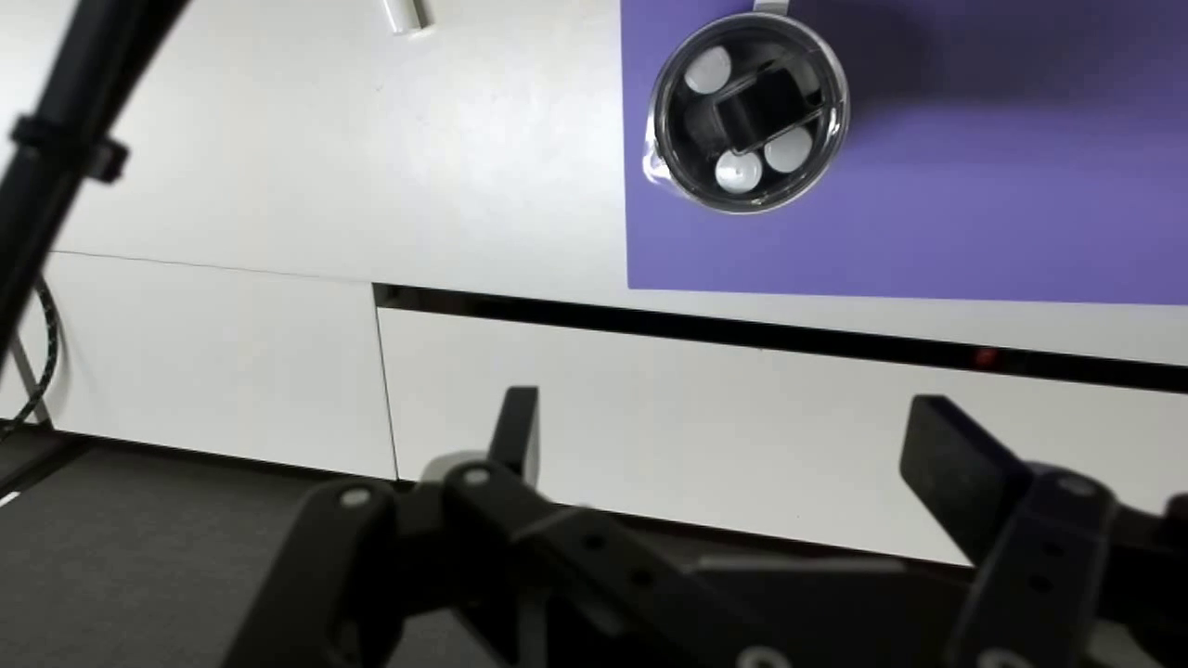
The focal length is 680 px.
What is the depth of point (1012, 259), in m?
0.394
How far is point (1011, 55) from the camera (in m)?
0.351
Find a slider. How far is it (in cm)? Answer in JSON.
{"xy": [760, 108], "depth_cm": 29.6}
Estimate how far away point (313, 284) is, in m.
0.496
